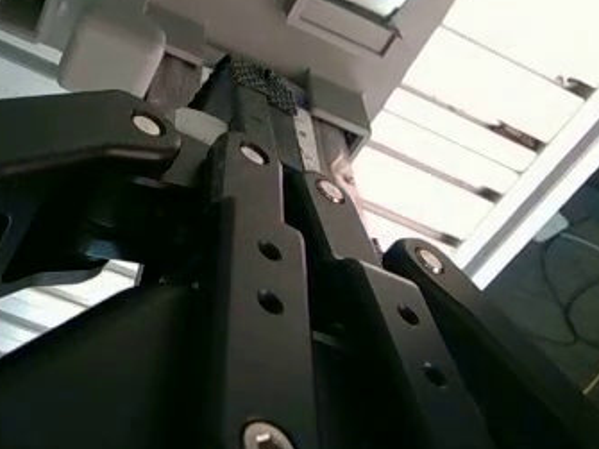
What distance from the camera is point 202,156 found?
0.412 feet

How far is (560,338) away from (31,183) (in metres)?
1.806

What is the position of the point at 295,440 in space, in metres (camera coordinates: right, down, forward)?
(-0.001, 0.021, 0.072)

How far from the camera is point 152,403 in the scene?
76 mm

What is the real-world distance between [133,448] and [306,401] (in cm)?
1.9

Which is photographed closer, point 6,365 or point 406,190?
point 6,365

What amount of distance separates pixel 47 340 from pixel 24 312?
0.437 m

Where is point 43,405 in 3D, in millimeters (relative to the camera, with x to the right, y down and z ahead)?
(-25, 17, 68)

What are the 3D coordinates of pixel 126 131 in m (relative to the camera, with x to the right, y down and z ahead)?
(-0.027, -0.015, 0.109)

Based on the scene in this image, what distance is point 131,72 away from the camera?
0.716ft

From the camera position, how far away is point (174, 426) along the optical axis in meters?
0.075

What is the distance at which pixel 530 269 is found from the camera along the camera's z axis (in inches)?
64.01

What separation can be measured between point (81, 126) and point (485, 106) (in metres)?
0.336

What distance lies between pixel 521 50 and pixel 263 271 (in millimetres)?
334

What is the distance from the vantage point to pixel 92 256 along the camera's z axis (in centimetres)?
11.0

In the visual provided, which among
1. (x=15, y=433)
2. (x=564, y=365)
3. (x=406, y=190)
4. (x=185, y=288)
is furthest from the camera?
(x=564, y=365)

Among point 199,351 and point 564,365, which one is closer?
point 199,351

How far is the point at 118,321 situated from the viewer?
8.3cm

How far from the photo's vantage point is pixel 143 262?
0.379 ft

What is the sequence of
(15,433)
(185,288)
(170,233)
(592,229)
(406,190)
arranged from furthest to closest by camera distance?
(592,229) > (406,190) > (170,233) > (185,288) > (15,433)

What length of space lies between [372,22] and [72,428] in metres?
0.314

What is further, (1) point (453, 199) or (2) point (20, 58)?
(1) point (453, 199)

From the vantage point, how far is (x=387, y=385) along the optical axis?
91 mm
